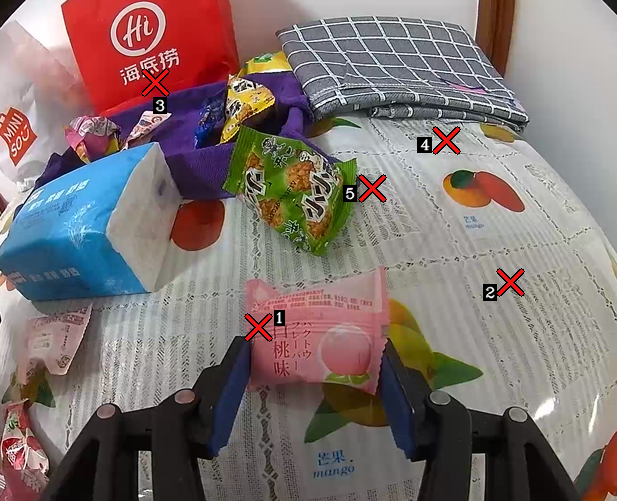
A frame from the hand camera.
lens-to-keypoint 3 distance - 292 mm
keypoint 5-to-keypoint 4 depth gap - 53 mm
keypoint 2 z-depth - 137 mm
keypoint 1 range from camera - 108 mm
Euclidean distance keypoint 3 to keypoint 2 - 450 mm
